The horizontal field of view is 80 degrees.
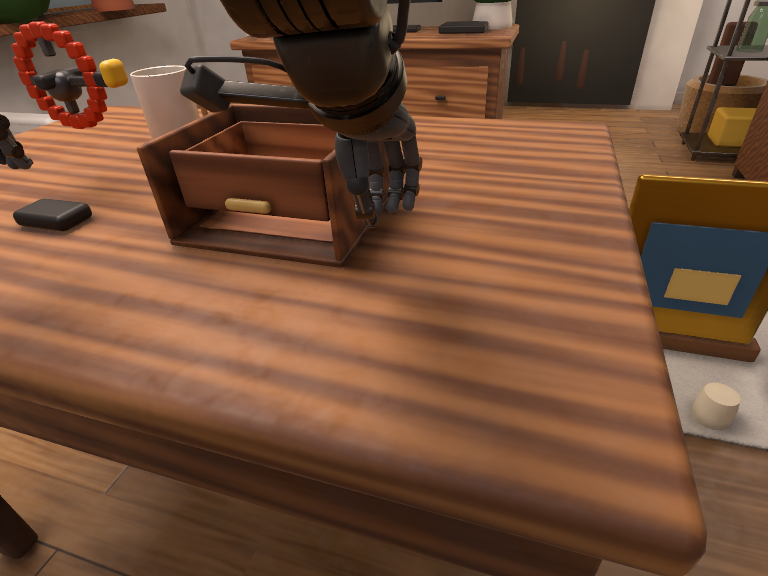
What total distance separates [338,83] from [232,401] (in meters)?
0.234

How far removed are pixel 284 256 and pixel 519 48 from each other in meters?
3.821

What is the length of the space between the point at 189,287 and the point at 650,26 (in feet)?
13.368

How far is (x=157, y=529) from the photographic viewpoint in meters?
1.085

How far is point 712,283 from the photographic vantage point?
4.219 ft

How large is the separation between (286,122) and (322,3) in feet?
1.370

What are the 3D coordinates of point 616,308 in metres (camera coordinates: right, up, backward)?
(0.207, -0.018, -0.411)

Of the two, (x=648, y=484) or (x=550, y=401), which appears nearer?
(x=648, y=484)

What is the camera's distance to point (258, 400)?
13.54 inches

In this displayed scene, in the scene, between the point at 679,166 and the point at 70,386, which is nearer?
the point at 70,386

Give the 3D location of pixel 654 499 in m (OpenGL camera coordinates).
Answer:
(0.157, -0.122, -0.267)

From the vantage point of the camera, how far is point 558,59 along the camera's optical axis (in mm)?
3594

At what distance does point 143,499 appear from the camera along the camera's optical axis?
1.149 meters

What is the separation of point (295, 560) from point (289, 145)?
2.914 ft

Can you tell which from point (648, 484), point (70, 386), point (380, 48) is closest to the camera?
point (380, 48)

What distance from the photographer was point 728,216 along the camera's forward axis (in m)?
1.189

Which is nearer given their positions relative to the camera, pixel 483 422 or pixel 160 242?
pixel 483 422

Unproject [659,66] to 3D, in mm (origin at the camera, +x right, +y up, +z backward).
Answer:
(2079, 1672, -3485)

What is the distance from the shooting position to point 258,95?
0.284 meters

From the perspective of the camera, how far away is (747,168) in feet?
7.800

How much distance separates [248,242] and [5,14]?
3240 millimetres

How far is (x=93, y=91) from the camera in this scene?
2.103ft

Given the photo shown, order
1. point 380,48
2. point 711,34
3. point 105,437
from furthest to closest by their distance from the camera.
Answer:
point 711,34 → point 105,437 → point 380,48
